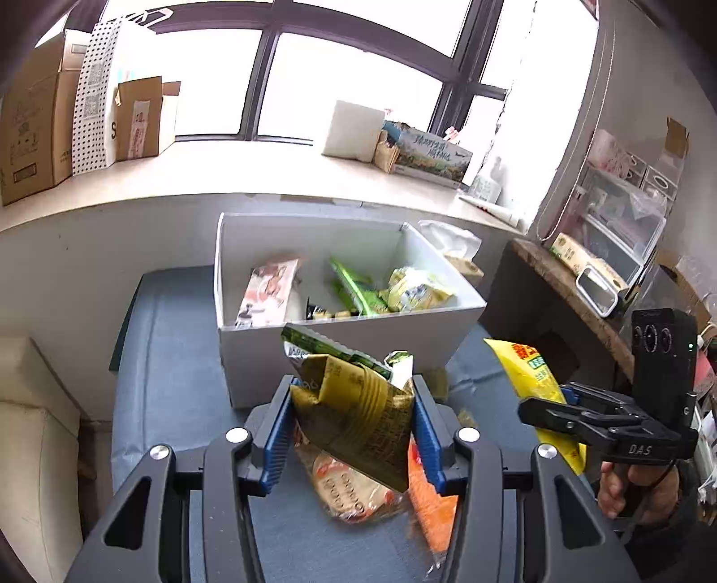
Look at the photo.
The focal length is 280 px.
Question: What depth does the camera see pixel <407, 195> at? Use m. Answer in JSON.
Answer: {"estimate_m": 0.56}

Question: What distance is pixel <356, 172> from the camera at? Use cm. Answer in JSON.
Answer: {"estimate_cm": 62}

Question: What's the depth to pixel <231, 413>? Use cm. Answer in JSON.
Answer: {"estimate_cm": 25}

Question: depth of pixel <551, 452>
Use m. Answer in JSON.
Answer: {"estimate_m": 0.06}

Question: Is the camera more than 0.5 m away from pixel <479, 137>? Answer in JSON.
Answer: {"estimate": true}

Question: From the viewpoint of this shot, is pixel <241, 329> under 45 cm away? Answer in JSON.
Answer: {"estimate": true}

